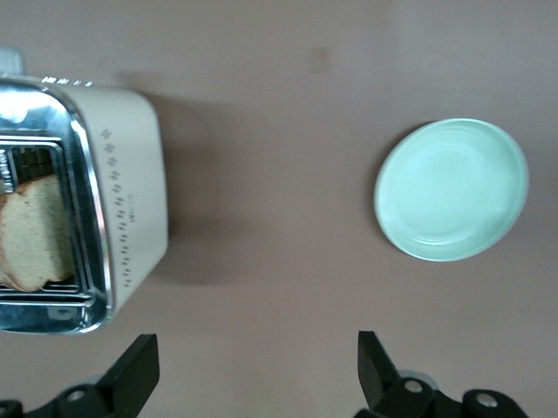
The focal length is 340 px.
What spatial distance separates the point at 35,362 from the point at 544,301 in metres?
0.849

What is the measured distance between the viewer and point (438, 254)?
0.487m

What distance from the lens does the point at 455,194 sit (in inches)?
18.47

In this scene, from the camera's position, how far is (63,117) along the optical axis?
27.6 centimetres

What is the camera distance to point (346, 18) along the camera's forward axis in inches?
16.19

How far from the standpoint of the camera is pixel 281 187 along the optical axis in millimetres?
478

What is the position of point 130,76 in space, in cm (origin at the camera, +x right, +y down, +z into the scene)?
(-19.7, -17.8, 43.6)

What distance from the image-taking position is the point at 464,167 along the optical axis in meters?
0.458

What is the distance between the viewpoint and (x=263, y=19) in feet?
1.356

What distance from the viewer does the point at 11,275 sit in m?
0.284

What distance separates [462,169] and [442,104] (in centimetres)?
9.2

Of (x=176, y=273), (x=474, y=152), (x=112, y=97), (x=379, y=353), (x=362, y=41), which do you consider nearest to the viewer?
(x=379, y=353)

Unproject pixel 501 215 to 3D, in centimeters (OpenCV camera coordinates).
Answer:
(30.8, 0.4, 47.0)

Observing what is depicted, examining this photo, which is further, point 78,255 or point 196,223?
point 196,223

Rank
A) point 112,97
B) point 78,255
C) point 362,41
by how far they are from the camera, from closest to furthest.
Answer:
1. point 78,255
2. point 112,97
3. point 362,41

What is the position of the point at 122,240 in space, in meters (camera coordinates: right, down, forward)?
(-0.164, 0.029, 0.346)

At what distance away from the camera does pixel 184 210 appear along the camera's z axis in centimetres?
49.0

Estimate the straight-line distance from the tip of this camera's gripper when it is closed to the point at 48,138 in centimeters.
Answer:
25.2

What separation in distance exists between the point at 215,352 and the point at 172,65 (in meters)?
0.446

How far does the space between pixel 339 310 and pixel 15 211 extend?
0.435 meters

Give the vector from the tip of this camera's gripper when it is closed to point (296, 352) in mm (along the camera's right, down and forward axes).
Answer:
(34, 171, 399)

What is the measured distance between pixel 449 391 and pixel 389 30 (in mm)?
585

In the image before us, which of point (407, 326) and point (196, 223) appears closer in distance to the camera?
point (196, 223)

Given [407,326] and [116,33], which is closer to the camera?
[116,33]

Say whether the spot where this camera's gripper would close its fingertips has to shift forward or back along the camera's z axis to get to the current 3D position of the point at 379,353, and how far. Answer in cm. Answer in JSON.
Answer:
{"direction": "back", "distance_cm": 3.8}

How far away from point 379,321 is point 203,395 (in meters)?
0.337

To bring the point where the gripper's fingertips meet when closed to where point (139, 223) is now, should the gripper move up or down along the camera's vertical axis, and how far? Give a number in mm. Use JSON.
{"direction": "up", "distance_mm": 50}
